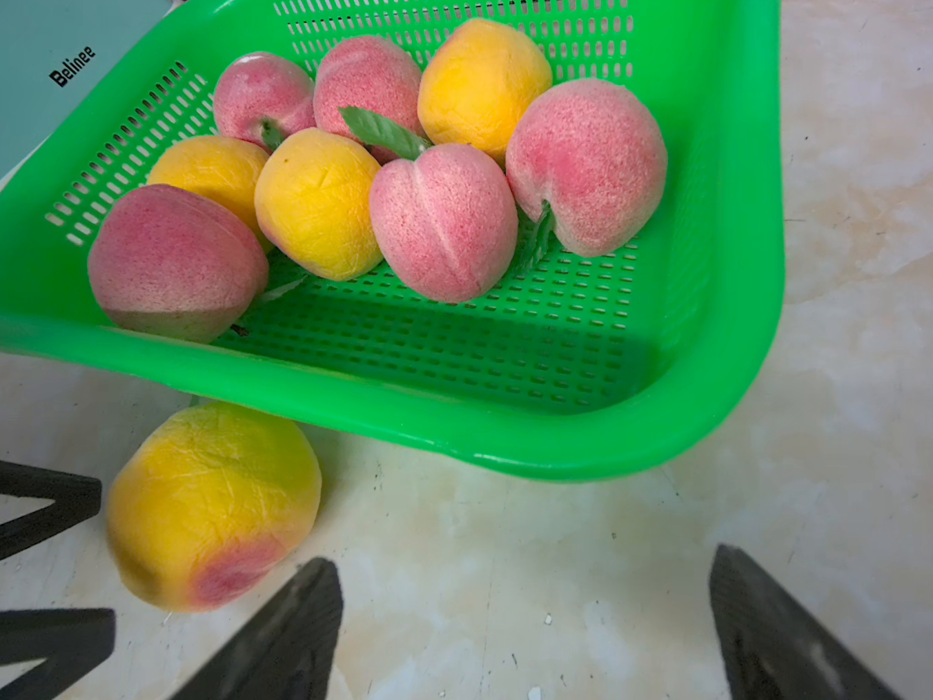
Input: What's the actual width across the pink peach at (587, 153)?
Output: 7.5 cm
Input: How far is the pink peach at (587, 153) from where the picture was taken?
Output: 20.9 cm
